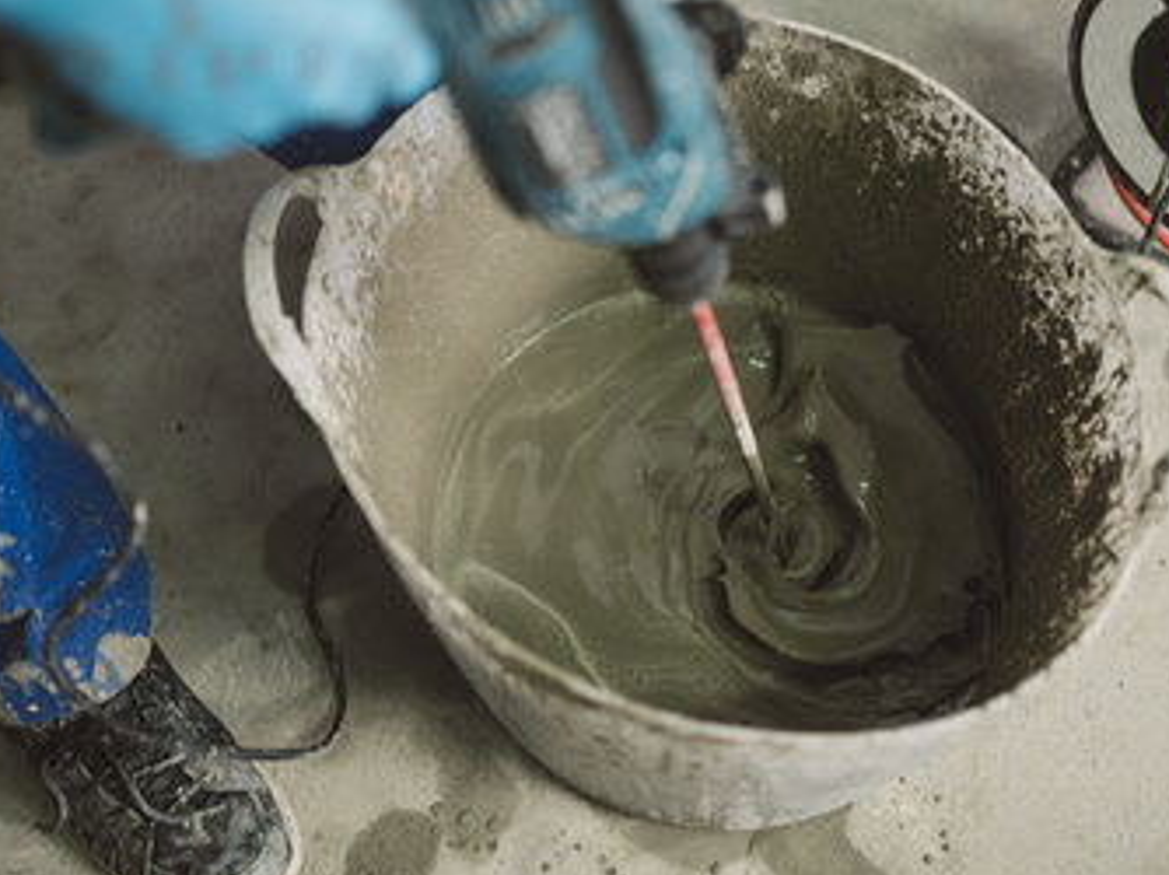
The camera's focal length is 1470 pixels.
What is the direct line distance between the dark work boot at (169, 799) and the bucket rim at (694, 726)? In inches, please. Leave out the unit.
16.1

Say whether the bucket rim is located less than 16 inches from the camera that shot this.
no

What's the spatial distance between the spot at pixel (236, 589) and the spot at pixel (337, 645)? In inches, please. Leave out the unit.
3.3

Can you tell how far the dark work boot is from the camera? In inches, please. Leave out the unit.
34.8

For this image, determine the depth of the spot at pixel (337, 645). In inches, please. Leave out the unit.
38.1

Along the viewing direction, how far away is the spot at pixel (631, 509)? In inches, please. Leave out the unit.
37.1

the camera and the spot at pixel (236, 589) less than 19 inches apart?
no

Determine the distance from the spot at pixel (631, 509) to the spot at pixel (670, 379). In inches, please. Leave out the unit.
3.9

